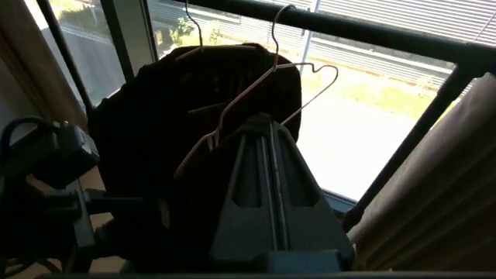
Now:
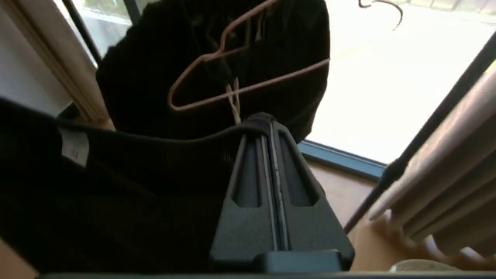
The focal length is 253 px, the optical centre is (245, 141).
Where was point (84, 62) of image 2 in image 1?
[61, 87]
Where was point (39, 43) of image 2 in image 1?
[16, 65]
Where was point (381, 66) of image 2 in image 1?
[346, 114]
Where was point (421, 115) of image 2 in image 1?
[380, 159]
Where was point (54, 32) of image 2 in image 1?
[34, 56]
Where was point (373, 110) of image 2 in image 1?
[339, 152]
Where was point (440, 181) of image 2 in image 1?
[396, 222]
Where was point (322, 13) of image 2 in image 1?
[294, 77]
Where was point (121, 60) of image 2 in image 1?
[113, 109]
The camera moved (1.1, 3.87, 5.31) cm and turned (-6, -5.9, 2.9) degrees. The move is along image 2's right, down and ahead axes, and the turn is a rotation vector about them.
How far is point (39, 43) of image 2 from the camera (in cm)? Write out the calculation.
Match in image 1: (16, 65)
Lens distortion: small
Corrected for the turn = (16, 65) rotated by (6, 5.9, -2.9) degrees = (49, 53)
Parallax in x = 49 − 39 = 10 px
Pixels from centre = 49 − 245 = -196 px
Depth = (focal length × move right − pixels from centre × move ahead) / parallax = (253 × 1.1 − (-196) × 5.31) / 10 = (278.3 − (-1040.76)) / 10 = 1319.06 / 10 = 131.9 cm
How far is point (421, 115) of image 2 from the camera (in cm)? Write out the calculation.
Match in image 1: (380, 159)
Lens distortion: small
Corrected for the turn = (380, 159) rotated by (6, 5.9, -2.9) degrees = (416, 125)
Parallax in y = 125 − 115 = 10 px
Pixels from centre = 125 − 141 = -16 px
Depth = (focal length × move down − pixels from centre × move ahead) / parallax = (253 × 3.87 − (-16) × 5.31) / 10 = (979.11 − (-84.96)) / 10 = 1064.07 / 10 = 106.4 cm
